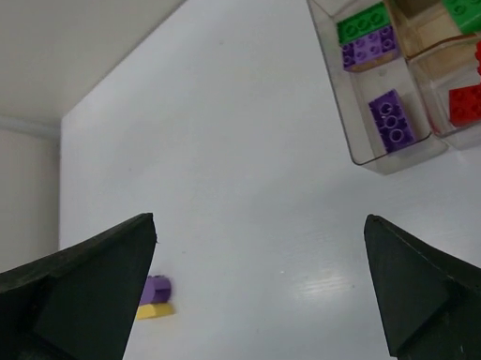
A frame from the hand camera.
Panning which way, left or right, would bring the purple brick located at (394, 127) through the centre of the view before it exits? Answer: right
If I crop a thin strip at a time from the right side, which of the green lego located at (472, 9) or the purple brick located at (394, 127) stays in the picture longer? Answer: the purple brick
Would pushing the green lego located at (472, 9) toward the gripper mean moving it leftward in the camera's view? Answer: yes
